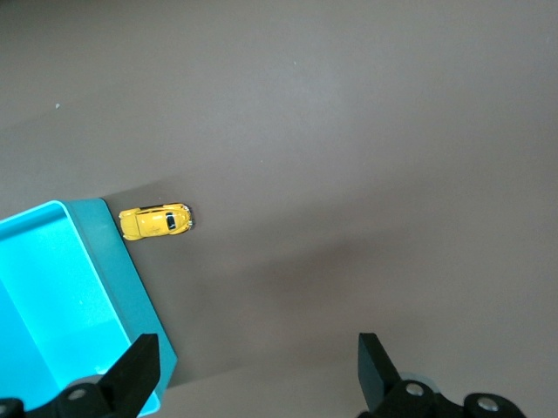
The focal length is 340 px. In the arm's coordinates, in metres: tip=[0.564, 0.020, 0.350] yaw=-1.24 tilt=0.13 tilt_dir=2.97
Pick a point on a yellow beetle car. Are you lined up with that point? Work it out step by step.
Yellow beetle car: at (167, 219)
Going straight down, the gripper lands at: (289, 206)
Offset right in the image: about -0.178 m
Offset up in the image: about -0.013 m
Image right, in the arm's axes = (cos(yaw), sin(yaw)) = (cos(-1.24), sin(-1.24)) = (0.325, -0.946)
Image up, in the arm's axes = (-sin(yaw), cos(yaw)) = (0.946, 0.325)
Move = offset right * image right + offset up * image up = -0.178 * (0.325, -0.946) + (-0.013) * (0.946, 0.325) = (-0.070, 0.164) m
Target = tip + move = (0.564, 0.020) + (-0.070, 0.164) = (0.494, 0.184) m
Length of the move = sqrt((-0.070)^2 + 0.164^2) = 0.178 m
Lined up (within 0.02 m)? 0.178 >= 0.02, so no
